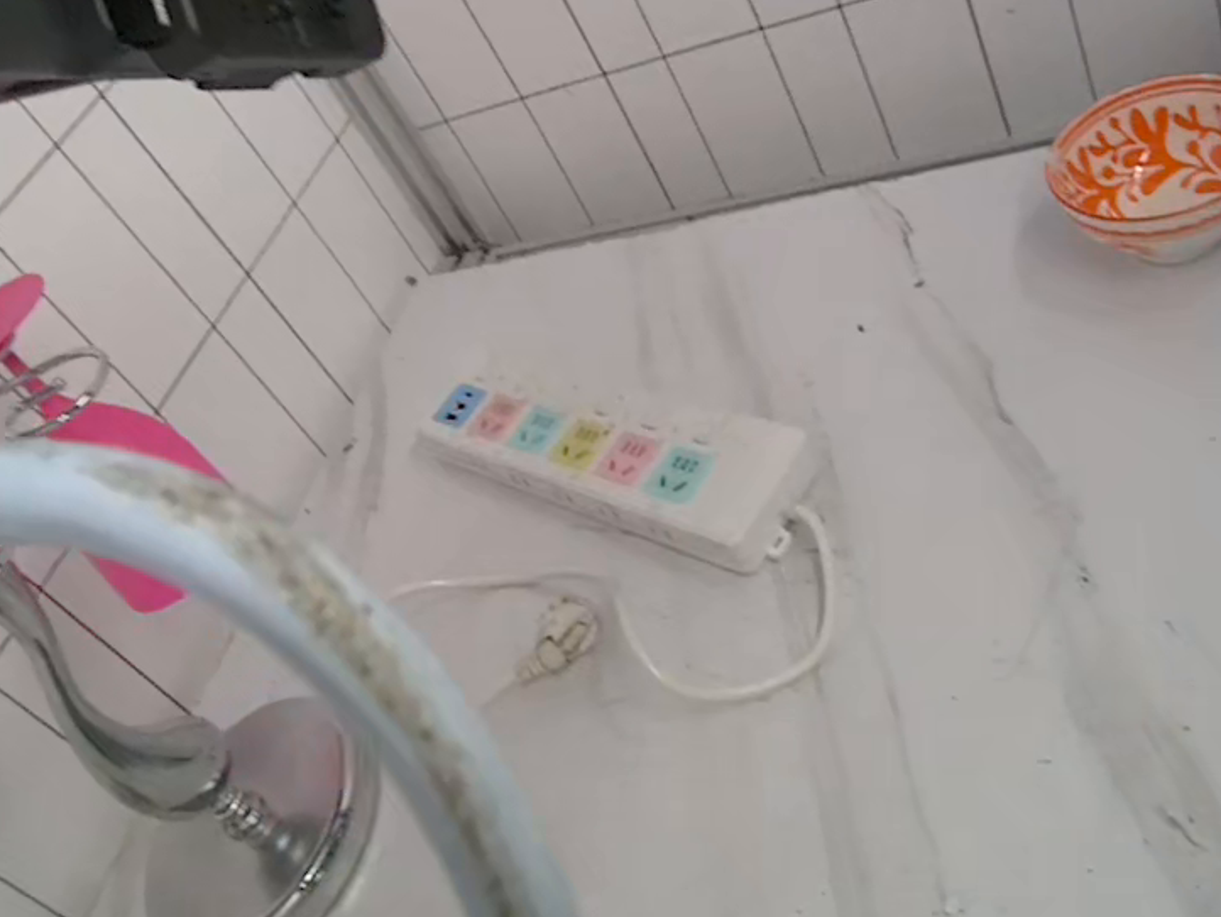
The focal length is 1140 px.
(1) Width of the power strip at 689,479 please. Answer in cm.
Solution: I'd say 7.5 centimeters.
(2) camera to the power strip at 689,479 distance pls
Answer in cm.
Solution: 62.9 centimeters.
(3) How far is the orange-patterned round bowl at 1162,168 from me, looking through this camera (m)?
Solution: Looks like 0.629 meters.
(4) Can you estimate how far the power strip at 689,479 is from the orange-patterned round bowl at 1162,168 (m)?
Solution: approx 0.305 meters
